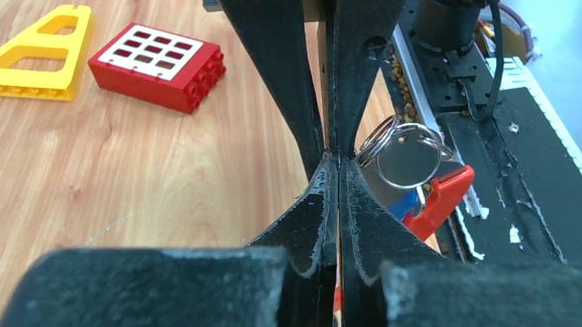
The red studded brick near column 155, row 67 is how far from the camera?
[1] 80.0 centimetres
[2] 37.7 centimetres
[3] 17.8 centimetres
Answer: [2] 37.7 centimetres
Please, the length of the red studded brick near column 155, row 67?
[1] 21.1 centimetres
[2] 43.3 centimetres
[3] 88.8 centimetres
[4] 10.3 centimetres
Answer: [4] 10.3 centimetres
